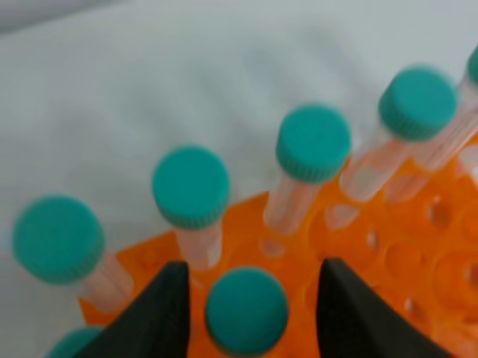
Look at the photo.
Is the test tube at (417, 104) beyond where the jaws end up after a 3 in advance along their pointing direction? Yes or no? no
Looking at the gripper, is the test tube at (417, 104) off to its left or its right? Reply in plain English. Relative to the gripper, the test tube at (417, 104) is on the right.
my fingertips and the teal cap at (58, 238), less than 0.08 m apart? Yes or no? yes
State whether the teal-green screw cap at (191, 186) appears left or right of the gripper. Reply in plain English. To reach the teal-green screw cap at (191, 186), the hand has to go left.
